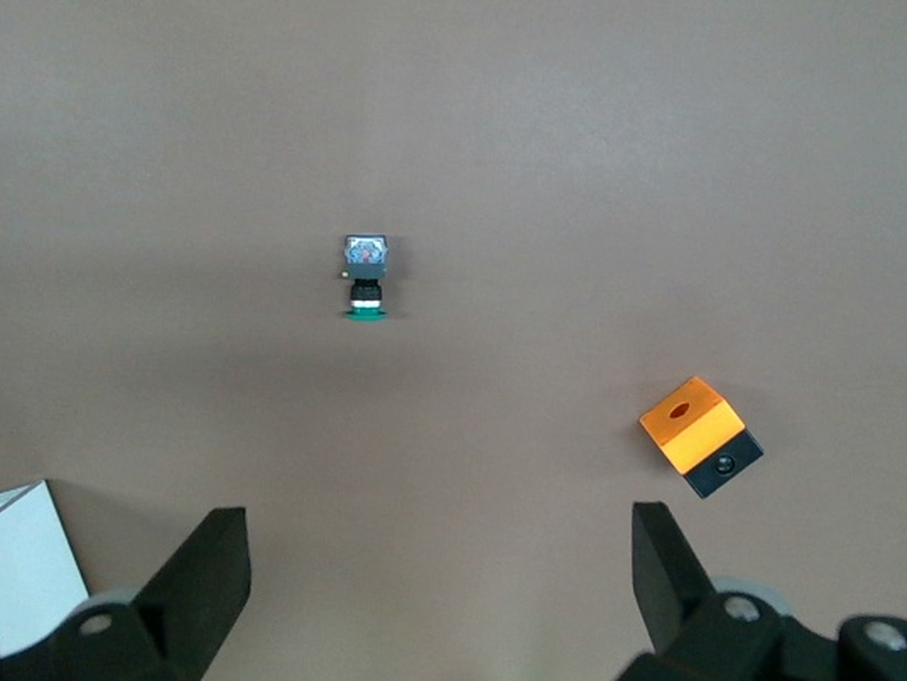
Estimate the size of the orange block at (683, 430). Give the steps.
True size ~ 7.0 cm
Endpoints: (661, 448), (723, 398)
Size in the image = sqrt((723 - 661)**2 + (448 - 398)**2) = 80 px
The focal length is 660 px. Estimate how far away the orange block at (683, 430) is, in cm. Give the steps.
Distance from the camera = focal length * true size / size in the image = 660 * 7.0 / 80 = 57.8 cm
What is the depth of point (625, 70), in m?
0.60
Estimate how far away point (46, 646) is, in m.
0.10
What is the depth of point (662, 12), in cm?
59.1
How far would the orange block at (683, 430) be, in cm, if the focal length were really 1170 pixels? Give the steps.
Distance from the camera = focal length * true size / size in the image = 1170 * 7.0 / 80 = 102.4 cm
